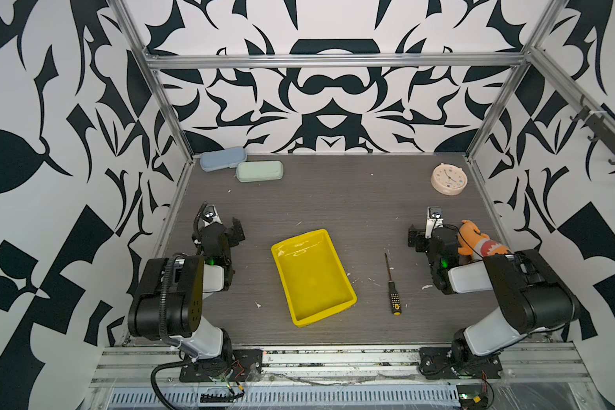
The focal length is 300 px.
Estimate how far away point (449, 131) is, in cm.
120.2
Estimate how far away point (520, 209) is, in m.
0.980
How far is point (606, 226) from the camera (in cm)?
69.2
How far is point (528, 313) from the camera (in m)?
0.455
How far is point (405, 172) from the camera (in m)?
1.181
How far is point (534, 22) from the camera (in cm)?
88.7
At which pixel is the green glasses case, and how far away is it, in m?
(265, 170), 1.145 m
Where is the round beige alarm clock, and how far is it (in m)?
(447, 179), 1.124 m
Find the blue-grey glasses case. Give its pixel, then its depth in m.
(209, 161), 1.183 m
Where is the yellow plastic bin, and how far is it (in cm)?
(315, 285), 91.5 cm
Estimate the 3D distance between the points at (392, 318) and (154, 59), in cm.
105.9
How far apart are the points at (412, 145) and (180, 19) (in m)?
0.943
